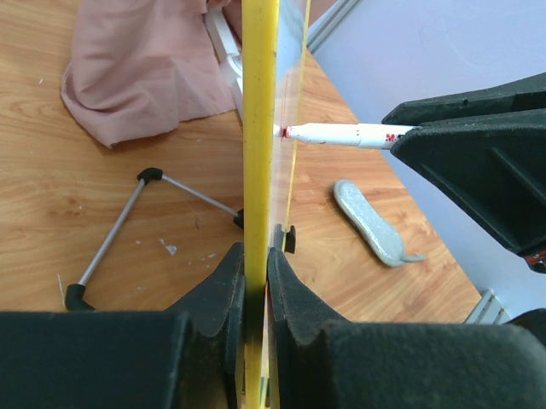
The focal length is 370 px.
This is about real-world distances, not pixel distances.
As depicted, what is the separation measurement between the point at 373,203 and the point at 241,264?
1.837 feet

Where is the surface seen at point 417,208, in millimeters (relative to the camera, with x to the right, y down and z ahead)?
(301, 8, 779)

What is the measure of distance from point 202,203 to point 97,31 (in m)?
0.18

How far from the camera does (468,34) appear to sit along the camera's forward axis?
774 mm

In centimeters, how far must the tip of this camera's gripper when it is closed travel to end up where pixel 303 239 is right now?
30.1

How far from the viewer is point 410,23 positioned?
0.84 meters

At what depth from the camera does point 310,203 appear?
505 millimetres

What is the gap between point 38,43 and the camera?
34.4 cm

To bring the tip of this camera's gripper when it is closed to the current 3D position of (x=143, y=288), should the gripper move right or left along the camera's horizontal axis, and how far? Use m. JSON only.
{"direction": "left", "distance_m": 0.091}

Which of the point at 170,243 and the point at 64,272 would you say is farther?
the point at 170,243

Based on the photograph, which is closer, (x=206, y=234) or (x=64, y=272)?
(x=64, y=272)

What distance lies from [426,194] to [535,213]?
725 mm

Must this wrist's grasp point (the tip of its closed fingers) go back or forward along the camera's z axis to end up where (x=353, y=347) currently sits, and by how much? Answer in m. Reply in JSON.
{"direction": "back", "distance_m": 0.117}

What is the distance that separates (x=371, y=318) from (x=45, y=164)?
37.8cm

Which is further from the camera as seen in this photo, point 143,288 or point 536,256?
point 143,288

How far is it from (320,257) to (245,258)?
1.170 feet

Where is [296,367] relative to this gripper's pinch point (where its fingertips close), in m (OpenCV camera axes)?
(0.010, 0.002, -0.100)

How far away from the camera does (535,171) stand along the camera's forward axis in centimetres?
14.7

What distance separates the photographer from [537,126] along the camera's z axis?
13.3 centimetres

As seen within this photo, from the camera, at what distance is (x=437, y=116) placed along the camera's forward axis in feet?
0.49

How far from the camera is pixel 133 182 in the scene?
1.065 ft

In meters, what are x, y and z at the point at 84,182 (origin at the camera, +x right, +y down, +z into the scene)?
(-0.153, -0.018, 0.292)

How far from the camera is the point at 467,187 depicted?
0.15m

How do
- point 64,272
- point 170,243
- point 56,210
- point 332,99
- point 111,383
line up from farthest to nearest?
point 332,99 → point 170,243 → point 56,210 → point 64,272 → point 111,383

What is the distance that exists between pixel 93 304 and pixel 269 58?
236 mm

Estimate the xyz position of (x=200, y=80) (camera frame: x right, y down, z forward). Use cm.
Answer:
(-9.0, -15.4, 45.4)

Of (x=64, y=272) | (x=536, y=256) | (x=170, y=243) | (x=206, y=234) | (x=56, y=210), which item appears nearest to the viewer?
(x=536, y=256)
